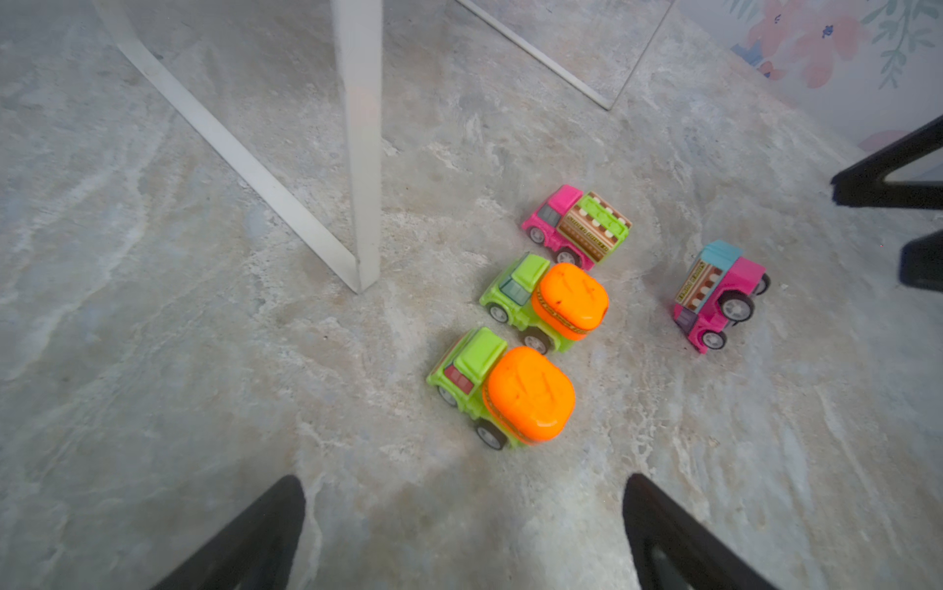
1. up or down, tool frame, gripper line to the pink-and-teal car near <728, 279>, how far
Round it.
up: 2 cm
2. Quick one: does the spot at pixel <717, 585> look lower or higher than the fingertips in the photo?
lower
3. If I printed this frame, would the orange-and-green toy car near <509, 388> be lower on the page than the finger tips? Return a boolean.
false
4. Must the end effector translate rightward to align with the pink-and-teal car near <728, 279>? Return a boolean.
true
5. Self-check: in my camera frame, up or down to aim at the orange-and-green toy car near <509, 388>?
up
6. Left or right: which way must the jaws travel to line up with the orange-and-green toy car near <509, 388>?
right
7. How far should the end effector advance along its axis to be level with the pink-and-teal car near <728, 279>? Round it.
9 cm
